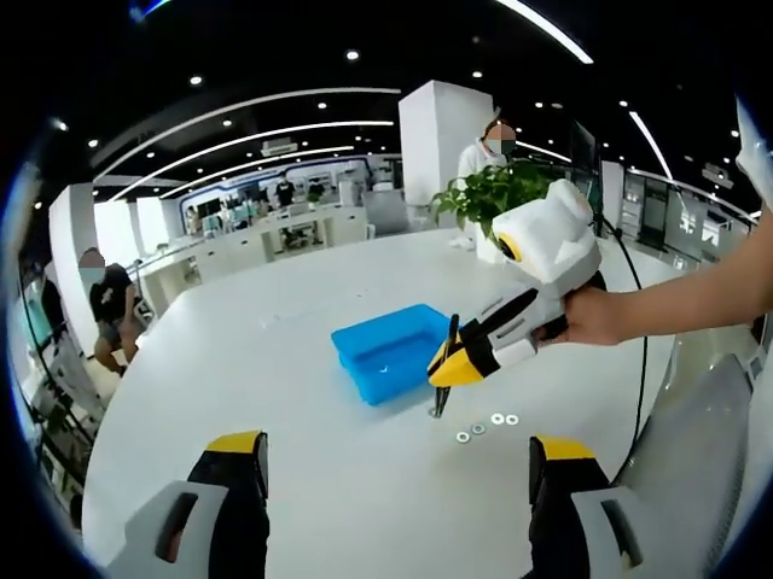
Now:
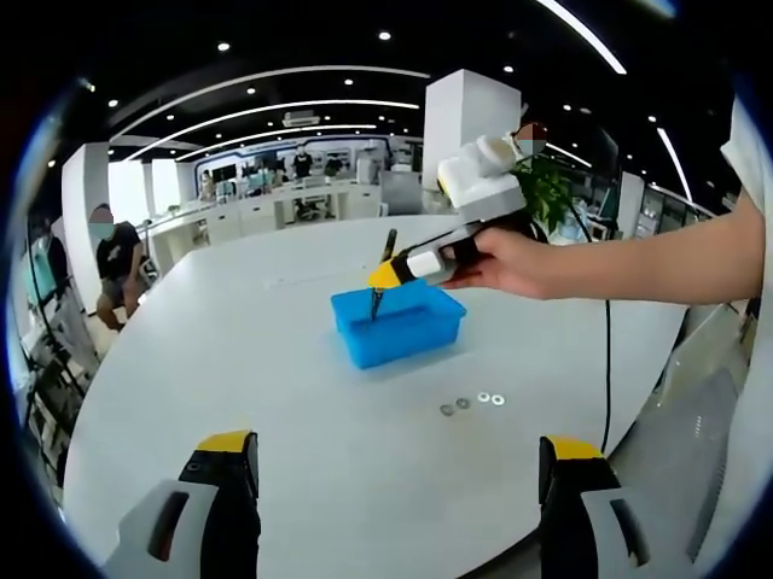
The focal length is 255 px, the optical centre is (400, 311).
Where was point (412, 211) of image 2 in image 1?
[398, 230]
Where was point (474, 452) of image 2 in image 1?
[494, 474]
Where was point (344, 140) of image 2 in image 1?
[324, 164]
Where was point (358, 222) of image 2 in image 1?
[348, 248]
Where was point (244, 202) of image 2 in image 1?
[232, 235]
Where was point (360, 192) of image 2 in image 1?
[345, 215]
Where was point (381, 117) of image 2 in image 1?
[357, 137]
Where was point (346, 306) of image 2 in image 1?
[348, 342]
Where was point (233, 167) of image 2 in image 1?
[217, 200]
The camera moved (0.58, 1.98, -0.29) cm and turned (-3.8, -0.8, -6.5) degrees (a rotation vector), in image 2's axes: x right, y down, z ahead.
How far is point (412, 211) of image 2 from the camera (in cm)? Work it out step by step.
Match in image 1: (398, 230)
Lens distortion: small
Corrected for the turn = (398, 230) rotated by (3.8, 0.8, 6.5) degrees = (412, 211)
Parallax in x = 412 − 412 = 0 px, too small to triangulate
Depth by eye ≈ 247.8 cm
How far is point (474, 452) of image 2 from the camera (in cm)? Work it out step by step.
Match in image 1: (494, 474)
Lens distortion: too large to triangulate
Depth by eye ≈ 22.5 cm
